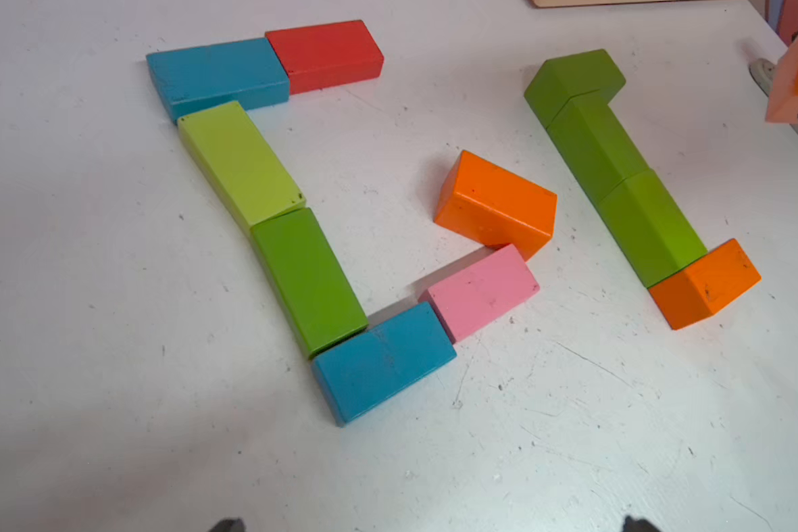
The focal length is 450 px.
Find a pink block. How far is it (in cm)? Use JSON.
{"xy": [492, 286], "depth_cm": 23.2}
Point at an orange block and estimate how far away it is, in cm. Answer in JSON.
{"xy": [501, 210], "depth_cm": 23.5}
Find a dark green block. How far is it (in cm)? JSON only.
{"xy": [312, 286], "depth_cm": 20.0}
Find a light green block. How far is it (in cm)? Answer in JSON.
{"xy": [244, 171], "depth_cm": 21.0}
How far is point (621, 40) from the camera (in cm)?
39.0
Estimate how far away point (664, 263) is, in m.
0.276
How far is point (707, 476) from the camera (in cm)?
25.3
